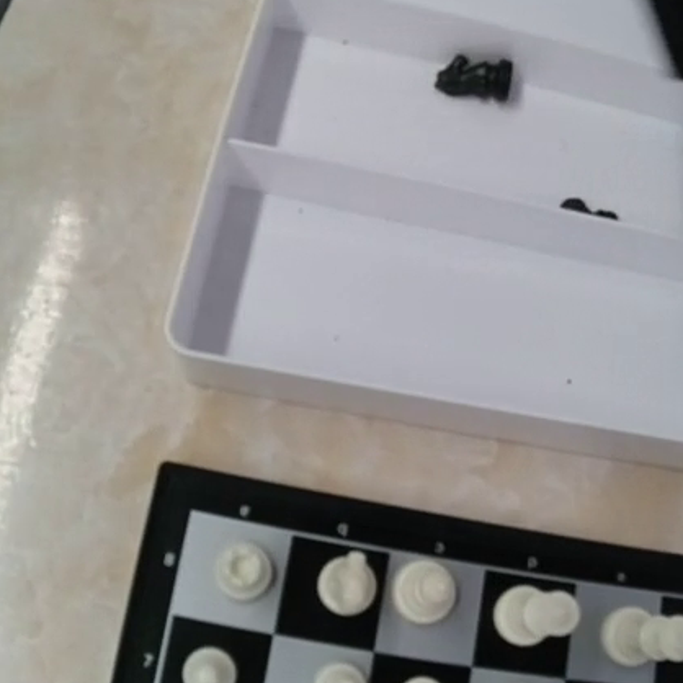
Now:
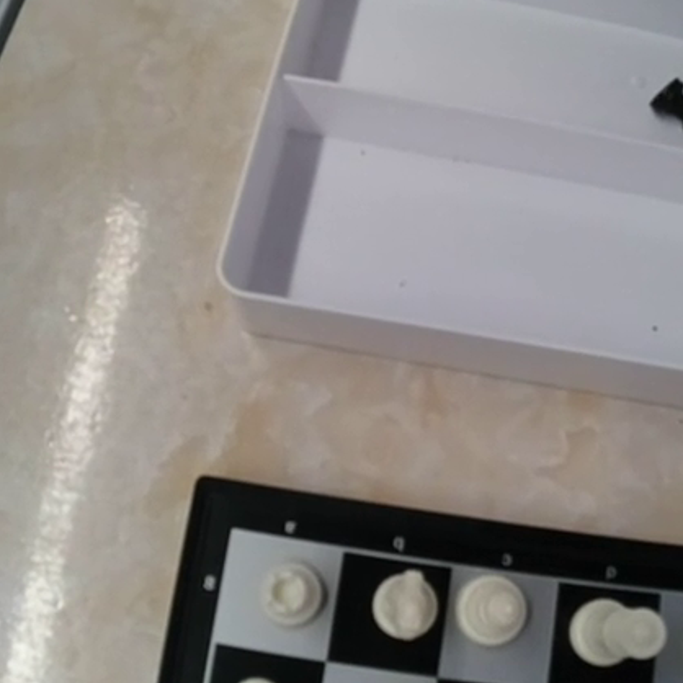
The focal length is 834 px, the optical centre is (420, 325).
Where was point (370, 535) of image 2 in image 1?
[316, 521]
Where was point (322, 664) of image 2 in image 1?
[270, 636]
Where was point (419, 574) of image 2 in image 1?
[361, 555]
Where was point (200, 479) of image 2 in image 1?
[163, 464]
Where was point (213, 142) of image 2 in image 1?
[183, 154]
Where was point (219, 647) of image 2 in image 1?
[176, 619]
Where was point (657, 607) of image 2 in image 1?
[573, 593]
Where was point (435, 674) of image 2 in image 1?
[372, 648]
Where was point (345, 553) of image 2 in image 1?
[294, 536]
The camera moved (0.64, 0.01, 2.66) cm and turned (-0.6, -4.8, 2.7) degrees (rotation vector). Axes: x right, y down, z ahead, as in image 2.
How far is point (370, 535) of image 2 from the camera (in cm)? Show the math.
Same point in image 1: (316, 521)
Lens distortion: small
Without the rotation = (316, 521) rotated by (0.6, 4.8, -2.7) degrees = (396, 514)
Disparity in x = 396 - 370 = 26 px
Pixels from centre = 396 - 420 = -24 px
Depth = (focal length * move right - pixels from centre * move ahead) / disparity = (834 * 0.64 - (-24) * 2.66) / 26 = (533.76 - (-63.84)) / 26 = 597.6 / 26 = 23.0 cm
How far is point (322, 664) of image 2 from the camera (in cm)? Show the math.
Same point in image 1: (270, 636)
Lens distortion: too large to triangulate
Estimated depth ≈ 22.2 cm
